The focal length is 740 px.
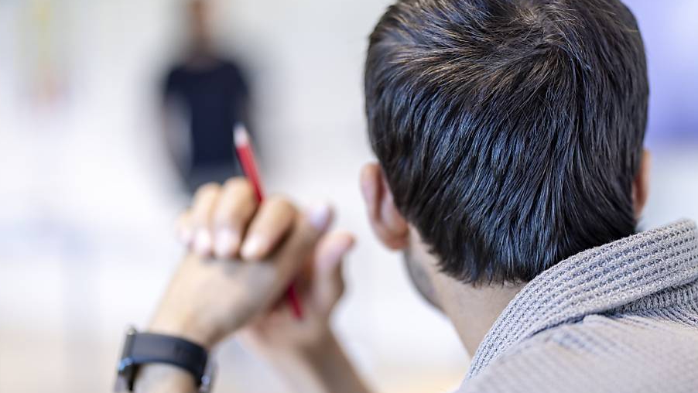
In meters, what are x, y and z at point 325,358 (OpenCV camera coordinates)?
(-0.03, 0.20, 0.92)

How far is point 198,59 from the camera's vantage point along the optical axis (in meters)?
3.44

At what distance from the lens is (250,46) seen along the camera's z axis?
346cm

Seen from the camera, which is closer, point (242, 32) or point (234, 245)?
point (234, 245)

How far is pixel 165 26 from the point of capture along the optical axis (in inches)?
144

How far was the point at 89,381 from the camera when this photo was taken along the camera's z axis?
3.12 m

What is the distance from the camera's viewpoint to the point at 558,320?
0.48m

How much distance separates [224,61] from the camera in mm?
3416

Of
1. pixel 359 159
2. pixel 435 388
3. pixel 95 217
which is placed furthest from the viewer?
pixel 95 217

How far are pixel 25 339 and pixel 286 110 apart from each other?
188 cm

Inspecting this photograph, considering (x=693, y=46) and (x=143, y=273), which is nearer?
(x=693, y=46)

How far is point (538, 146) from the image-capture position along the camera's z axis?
0.56 meters

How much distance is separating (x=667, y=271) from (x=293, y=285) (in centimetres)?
51

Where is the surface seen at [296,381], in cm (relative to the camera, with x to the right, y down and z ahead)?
(-7, 23, 93)

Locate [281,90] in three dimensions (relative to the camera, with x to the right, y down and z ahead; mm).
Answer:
(-311, -485, 3400)

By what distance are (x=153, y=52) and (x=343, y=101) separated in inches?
42.5

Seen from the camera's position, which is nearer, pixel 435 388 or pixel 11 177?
pixel 435 388

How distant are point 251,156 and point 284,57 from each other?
2.65 metres

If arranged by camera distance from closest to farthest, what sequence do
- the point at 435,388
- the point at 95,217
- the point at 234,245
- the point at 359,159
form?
the point at 234,245 < the point at 435,388 < the point at 359,159 < the point at 95,217

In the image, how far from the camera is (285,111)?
11.1 feet

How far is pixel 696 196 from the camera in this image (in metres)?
2.63

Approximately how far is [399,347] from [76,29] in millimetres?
2277

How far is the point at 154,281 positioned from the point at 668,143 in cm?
253
